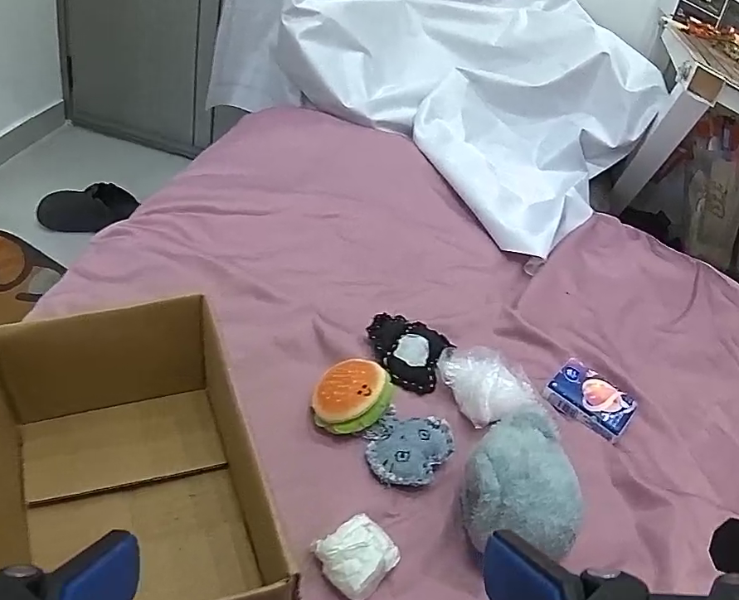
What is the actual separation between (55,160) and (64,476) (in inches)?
53.01

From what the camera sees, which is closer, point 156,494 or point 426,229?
point 156,494

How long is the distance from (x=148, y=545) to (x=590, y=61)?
78.1 cm

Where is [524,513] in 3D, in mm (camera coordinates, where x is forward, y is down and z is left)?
(333, 120, -91)

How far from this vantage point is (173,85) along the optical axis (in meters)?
1.442

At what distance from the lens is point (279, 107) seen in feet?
2.590

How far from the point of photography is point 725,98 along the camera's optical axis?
0.625 meters

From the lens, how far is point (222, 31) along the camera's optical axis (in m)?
0.875

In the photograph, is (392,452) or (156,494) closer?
(156,494)

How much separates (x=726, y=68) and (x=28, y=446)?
86.2cm

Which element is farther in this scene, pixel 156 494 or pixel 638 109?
pixel 638 109

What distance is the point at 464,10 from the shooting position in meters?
0.863

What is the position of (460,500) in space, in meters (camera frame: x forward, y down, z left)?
(0.405, 0.135, -0.064)

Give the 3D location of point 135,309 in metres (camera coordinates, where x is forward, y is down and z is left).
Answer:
(0.366, 0.003, 0.145)

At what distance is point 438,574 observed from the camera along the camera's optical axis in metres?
0.363

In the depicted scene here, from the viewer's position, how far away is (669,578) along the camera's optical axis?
363 millimetres

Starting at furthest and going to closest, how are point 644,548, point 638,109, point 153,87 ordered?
point 153,87 → point 638,109 → point 644,548

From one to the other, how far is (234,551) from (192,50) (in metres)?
1.314

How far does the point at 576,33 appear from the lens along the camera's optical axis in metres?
0.797

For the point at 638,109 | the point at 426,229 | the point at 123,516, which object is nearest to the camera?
the point at 123,516

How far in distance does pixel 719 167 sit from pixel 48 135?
163.3cm

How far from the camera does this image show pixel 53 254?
3.864 ft

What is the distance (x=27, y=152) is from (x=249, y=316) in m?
1.344
